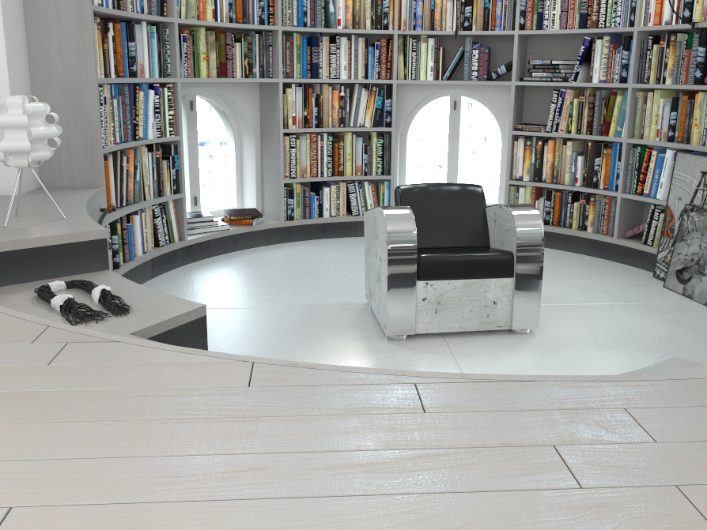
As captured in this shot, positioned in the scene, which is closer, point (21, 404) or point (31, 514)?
point (31, 514)

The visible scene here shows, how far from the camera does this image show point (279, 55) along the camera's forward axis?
5.21 m

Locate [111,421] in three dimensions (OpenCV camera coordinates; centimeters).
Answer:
(-45, 29, 130)

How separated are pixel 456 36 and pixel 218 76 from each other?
2021mm

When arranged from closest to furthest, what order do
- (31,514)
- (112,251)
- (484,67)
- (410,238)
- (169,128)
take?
(31,514) < (410,238) < (112,251) < (169,128) < (484,67)

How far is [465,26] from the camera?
17.7 ft

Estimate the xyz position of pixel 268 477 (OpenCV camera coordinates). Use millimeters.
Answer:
(-135, 339, 1131)

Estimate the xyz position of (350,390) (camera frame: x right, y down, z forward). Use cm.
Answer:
(-1, 26, 144)

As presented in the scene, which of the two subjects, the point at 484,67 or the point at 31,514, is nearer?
the point at 31,514

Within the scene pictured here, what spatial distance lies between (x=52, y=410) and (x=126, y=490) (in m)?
0.34

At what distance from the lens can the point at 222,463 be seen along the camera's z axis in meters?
1.17

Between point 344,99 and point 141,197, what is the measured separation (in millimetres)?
1868

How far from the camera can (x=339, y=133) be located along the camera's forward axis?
5.81 meters

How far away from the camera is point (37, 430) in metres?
1.27

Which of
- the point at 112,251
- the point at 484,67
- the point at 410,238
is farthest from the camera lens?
the point at 484,67

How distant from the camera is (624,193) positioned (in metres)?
5.03

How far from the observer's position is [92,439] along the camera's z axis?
1240mm

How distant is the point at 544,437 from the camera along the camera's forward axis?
49.5 inches

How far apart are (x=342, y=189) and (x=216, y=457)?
4637 millimetres

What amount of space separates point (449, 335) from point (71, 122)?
2325 mm

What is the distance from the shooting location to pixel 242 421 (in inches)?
51.5

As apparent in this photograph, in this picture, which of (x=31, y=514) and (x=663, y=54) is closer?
(x=31, y=514)

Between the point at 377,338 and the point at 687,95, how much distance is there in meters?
2.70
